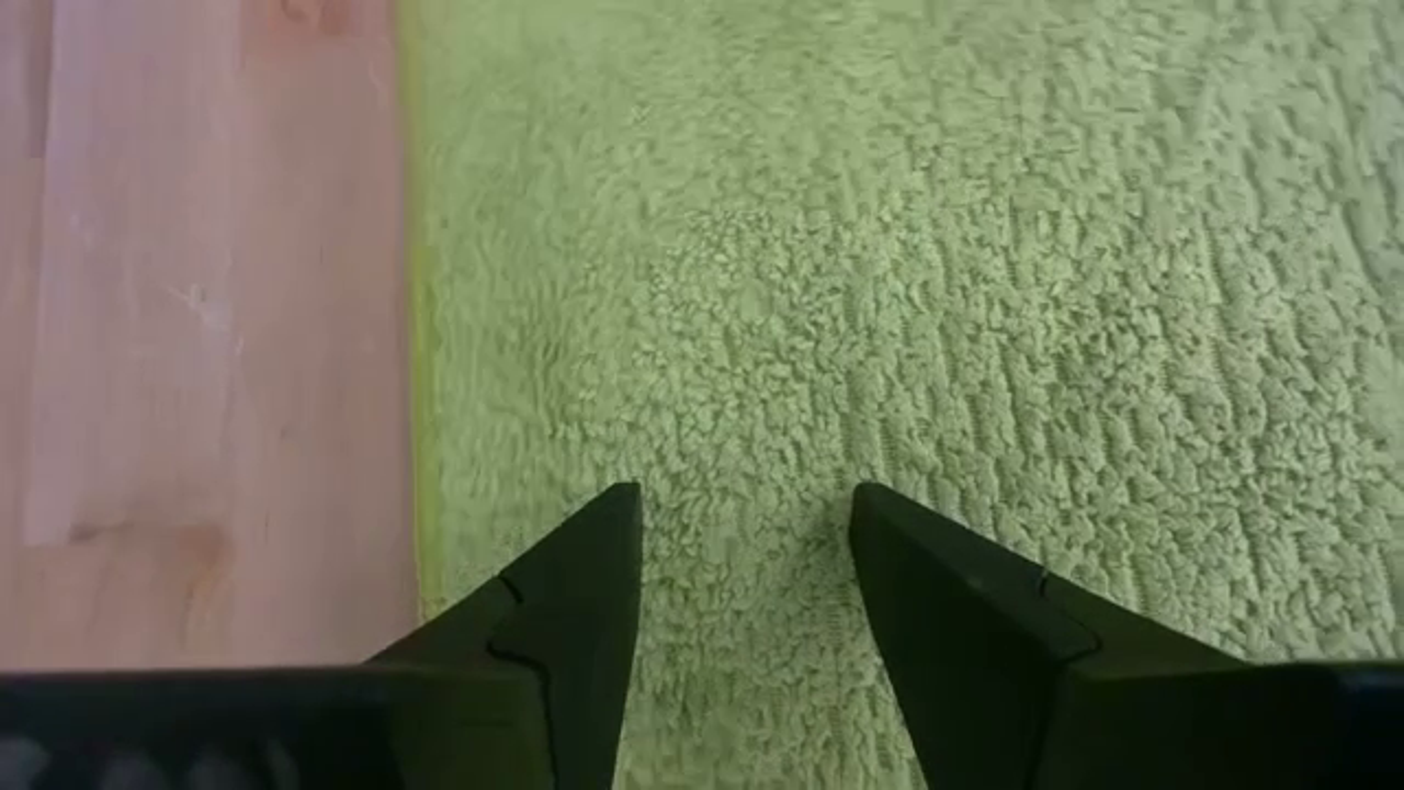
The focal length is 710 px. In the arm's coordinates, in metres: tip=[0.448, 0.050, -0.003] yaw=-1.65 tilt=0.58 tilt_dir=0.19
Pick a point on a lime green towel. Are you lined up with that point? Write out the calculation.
Lime green towel: at (948, 249)
Going straight down, the gripper lands at: (776, 519)
Gap right in the picture: about 0.029 m
Gap up in the picture: about 0.042 m
Picture right, in the arm's axes = (cos(yaw), sin(yaw)) = (cos(-1.65), sin(-1.65)) = (-0.079, -0.997)
Picture up, in the arm's axes = (-sin(yaw), cos(yaw)) = (0.997, -0.079)
Move = gap right * picture right + gap up * picture up = 0.029 * (-0.079, -0.997) + 0.042 * (0.997, -0.079) = (0.040, -0.032) m
New position = tip + move = (0.448, 0.050) + (0.040, -0.032) = (0.488, 0.018) m
Length of the move = sqrt(0.040^2 + (-0.032)^2) = 0.051 m
Lined up (within 0.02 m)? 0.051 >= 0.02, so no
